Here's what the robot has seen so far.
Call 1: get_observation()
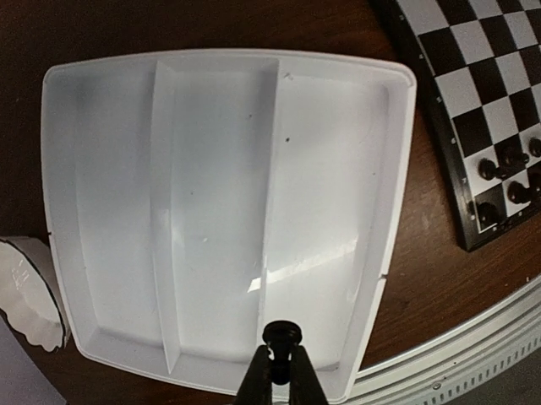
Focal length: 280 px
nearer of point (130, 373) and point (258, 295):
Point (258, 295).
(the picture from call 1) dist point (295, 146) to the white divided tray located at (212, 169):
6.3 centimeters.
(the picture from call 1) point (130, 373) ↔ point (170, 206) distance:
22.9 centimeters.
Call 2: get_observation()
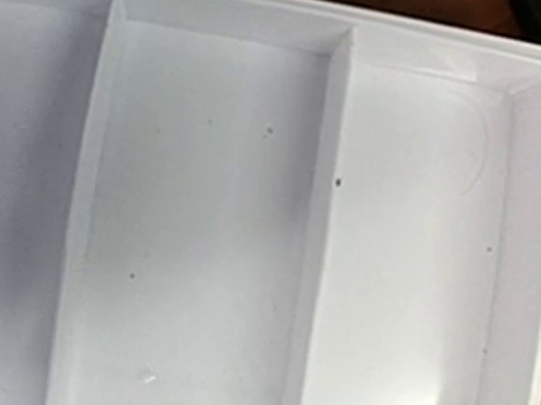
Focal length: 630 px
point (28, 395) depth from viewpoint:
21.2 centimeters.
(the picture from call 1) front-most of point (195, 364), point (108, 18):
Point (108, 18).
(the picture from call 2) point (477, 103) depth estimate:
23.8 centimeters.
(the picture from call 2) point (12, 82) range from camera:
21.6 centimeters.
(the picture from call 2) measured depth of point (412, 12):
24.0 centimeters.
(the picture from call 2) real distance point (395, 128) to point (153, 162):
9.1 centimeters.
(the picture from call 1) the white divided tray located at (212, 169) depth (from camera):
20.4 centimeters.
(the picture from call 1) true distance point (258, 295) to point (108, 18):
27.5 centimeters.
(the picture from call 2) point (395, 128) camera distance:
23.4 centimeters.
